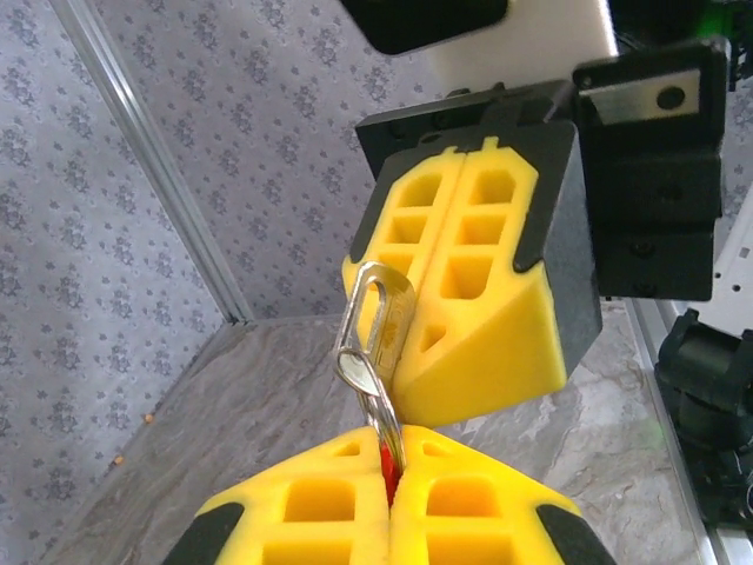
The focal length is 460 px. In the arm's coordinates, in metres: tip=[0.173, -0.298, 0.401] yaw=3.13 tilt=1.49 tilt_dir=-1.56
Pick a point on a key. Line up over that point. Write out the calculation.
Key: pixel (385, 308)
Spot straight below the gripper: (388, 457)
Error right in the image ≈ 0.006 m
Error up in the image ≈ 0.019 m
Image right, in the arm's axes = (cos(yaw), sin(yaw)) = (cos(3.13), sin(3.13)) = (-1.000, 0.012)
Image up, in the arm's axes = (-sin(yaw), cos(yaw)) = (-0.012, -1.000)
Move = error right × image right + error up × image up = 0.006 × (-1.000, 0.012) + 0.019 × (-0.012, -1.000) = (-0.006, -0.019) m
Goal = tip + move = (0.173, -0.298) + (-0.006, -0.019) = (0.167, -0.317) m
Length of the move = √((-0.006)² + (-0.019)²) = 0.01992 m
Lined up to begin with (within 0.02 m)? 0.01992 < 0.02, so yes
